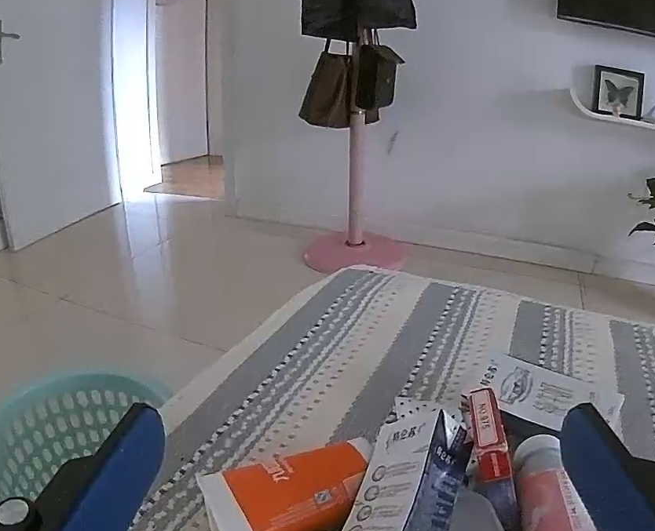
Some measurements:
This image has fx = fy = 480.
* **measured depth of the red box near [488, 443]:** 0.26 metres
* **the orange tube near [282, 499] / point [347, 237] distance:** 1.59 metres
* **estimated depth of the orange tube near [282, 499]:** 0.26 metres
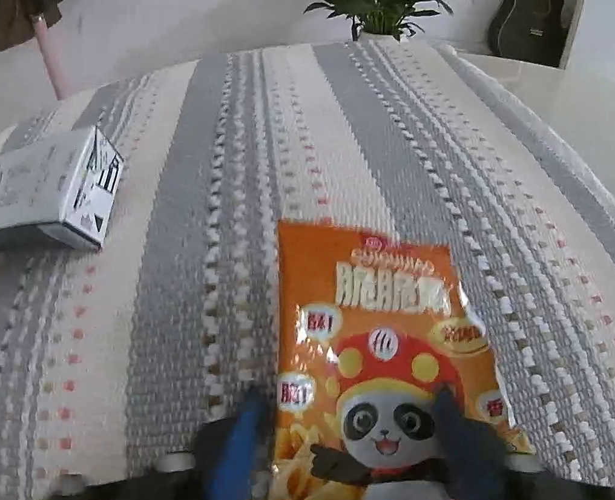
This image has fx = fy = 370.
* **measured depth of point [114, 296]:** 0.16 metres
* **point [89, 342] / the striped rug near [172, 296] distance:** 0.05 metres
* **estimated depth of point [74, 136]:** 0.17 metres
